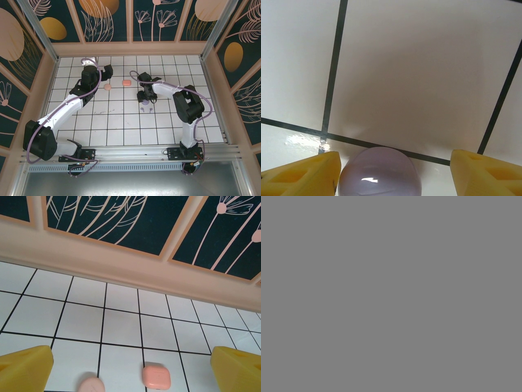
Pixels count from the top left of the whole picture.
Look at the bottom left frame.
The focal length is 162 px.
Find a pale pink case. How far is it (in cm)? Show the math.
Pixel: (91, 386)
Endpoints: (80, 384), (103, 384)
Apparent size = 103 - 80 = 23 px
Actual size: about 4.1 cm
Distance from the camera = focal length * actual size / apparent size = 162 * 4.1 / 23 = 28.9 cm
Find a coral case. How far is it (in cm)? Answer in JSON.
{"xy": [156, 376], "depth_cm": 32.9}
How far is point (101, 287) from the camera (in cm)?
47.9
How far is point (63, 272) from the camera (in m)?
0.476
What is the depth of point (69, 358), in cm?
32.2
